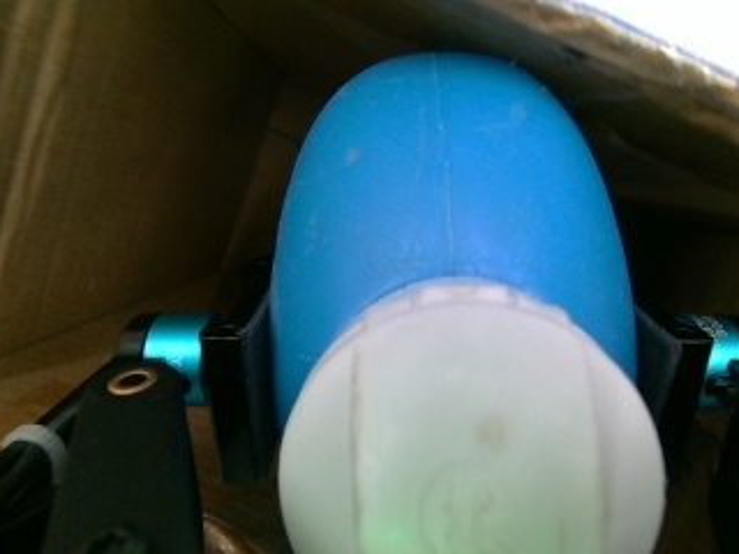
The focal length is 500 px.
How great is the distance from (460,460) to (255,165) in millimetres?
196

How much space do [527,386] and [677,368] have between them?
0.123 feet

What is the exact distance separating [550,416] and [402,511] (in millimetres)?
19

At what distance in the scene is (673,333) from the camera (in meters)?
0.079

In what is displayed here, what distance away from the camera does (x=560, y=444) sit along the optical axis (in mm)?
54

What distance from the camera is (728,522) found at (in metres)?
0.070

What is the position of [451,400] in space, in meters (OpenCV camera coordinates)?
(0.009, 0.014, 0.057)

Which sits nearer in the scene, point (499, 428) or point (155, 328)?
point (499, 428)

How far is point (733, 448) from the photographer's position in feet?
0.233

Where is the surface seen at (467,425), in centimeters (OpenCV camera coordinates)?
(1.1, 1.7, 5.6)

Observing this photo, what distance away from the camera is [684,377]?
0.078 m

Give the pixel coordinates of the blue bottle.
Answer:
[449, 195]

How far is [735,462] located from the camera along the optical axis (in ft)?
0.229

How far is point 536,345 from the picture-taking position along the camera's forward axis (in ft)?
0.195

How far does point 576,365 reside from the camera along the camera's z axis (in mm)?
58

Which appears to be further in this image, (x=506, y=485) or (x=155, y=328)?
(x=155, y=328)
